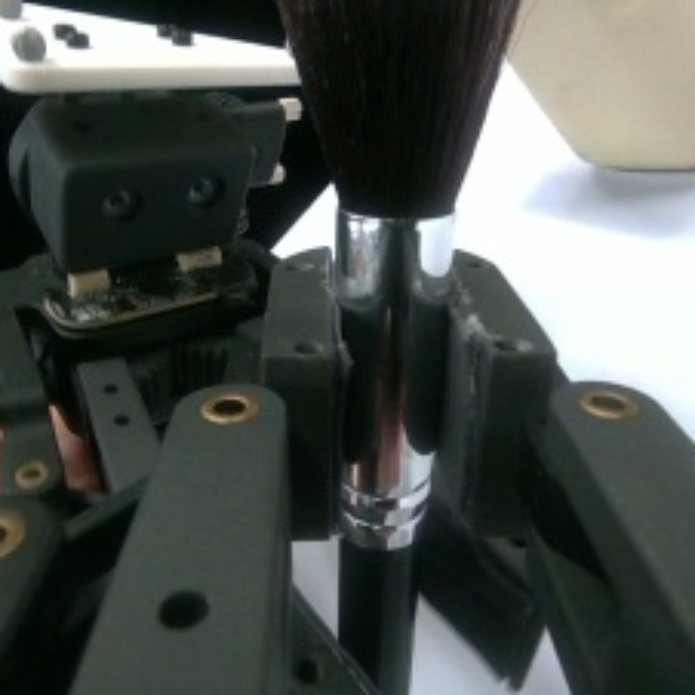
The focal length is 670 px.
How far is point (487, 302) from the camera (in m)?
0.093
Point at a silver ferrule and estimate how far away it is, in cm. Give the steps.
Location: (392, 250)
Edges: (393, 219), (393, 545)
Span in the image = 545 - 219 = 326 px
Physical span: about 4.8 cm
Depth = focal length * physical span / span in the image = 670 * 4.8 / 326 = 9.9 cm
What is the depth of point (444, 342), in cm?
9.4
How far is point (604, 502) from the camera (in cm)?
6.3
